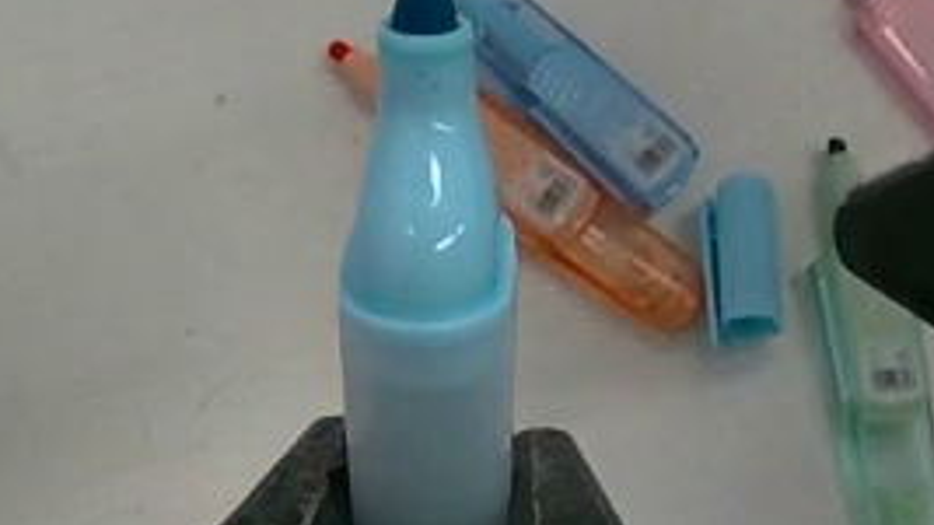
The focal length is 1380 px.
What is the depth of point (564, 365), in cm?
35.0
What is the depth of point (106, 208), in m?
0.337
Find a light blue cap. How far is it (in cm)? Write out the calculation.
Position in the image: (743, 204)
Endpoints: (735, 173), (746, 344)
Size in the image = √((746 − 735)² + (344 − 173)²) = 171 px
Real size ≈ 4.4 cm
Distance from the camera = focal length × real size ÷ size in the image = 1380 × 4.4 ÷ 171 = 35.5 cm
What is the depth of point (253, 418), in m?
0.331
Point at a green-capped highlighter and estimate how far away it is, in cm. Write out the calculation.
Position in the image: (876, 341)
Endpoints: (829, 366), (922, 349)
Size in the image = √((922 − 829)² + (366 − 349)²) = 95 px
Real size ≈ 2.4 cm
Distance from the camera = focal length × real size ÷ size in the image = 1380 × 2.4 ÷ 95 = 34.9 cm
